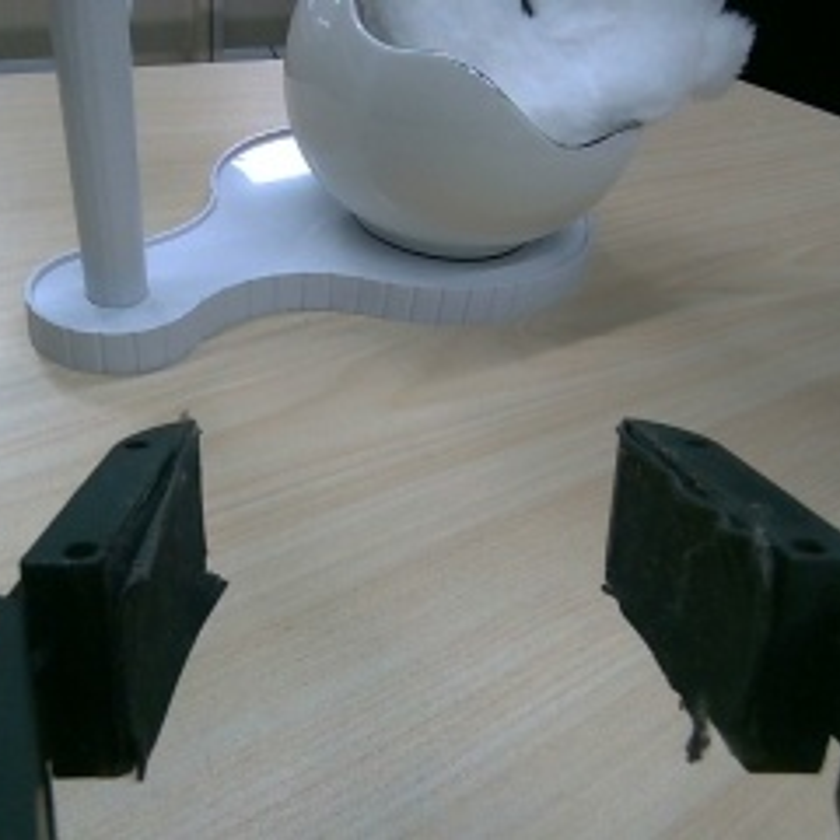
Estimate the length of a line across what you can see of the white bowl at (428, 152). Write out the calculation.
Real size ≈ 11.3 cm
Opposite edges: (288, 83), (579, 214)
Size in pixels = √((579 - 288)² + (214 - 83)²) = 319 px
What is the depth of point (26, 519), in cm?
18.9
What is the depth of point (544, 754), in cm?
15.8
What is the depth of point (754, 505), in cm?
7.8
